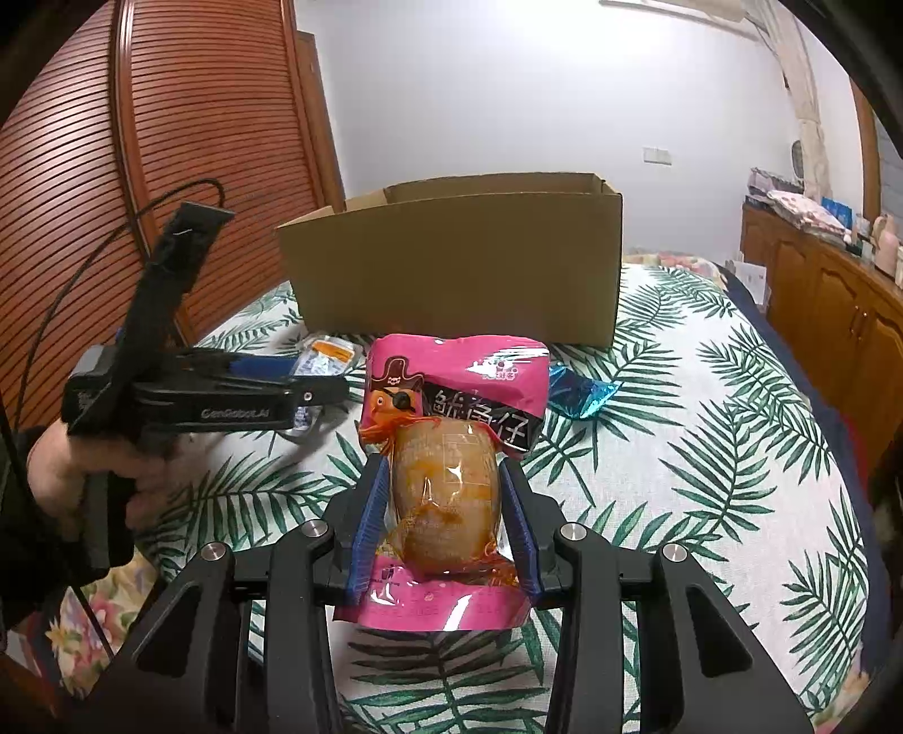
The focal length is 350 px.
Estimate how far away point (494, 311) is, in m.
0.276
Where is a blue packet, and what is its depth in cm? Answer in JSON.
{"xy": [575, 396], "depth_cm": 20.2}
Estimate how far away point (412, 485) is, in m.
0.102
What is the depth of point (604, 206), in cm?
19.5
